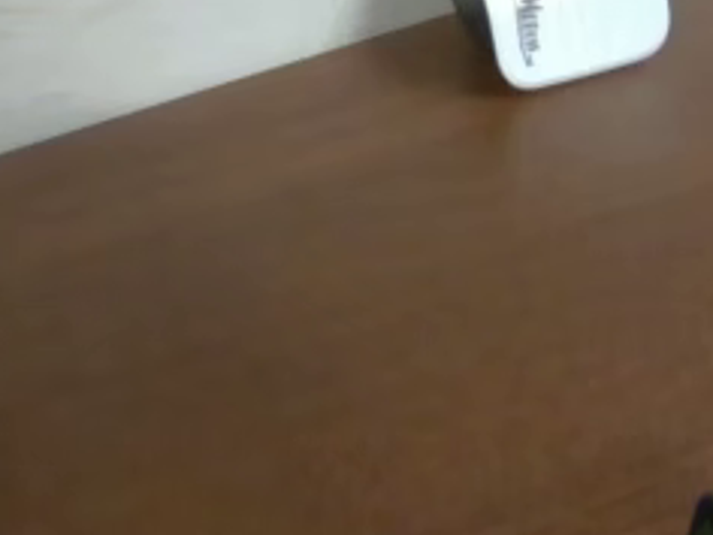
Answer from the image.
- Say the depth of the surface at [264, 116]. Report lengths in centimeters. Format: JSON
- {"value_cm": 57.6}
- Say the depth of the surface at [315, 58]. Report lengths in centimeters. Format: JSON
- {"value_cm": 62.8}
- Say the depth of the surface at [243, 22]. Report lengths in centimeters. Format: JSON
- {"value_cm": 61.4}
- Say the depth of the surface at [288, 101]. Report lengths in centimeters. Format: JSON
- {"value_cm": 58.6}
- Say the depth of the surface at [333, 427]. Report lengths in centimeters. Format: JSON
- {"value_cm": 35.8}
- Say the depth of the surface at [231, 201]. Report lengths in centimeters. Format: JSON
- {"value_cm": 50.3}
